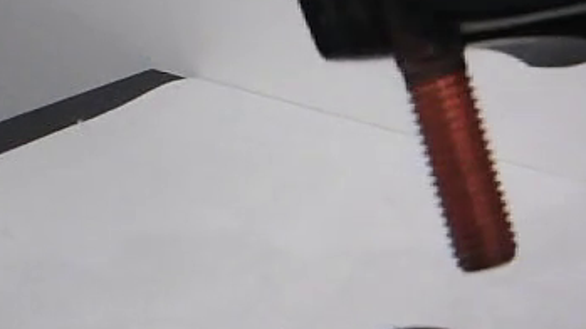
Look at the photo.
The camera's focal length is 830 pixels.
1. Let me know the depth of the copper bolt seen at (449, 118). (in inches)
4.1 inches
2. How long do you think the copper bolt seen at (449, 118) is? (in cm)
2.5 centimeters
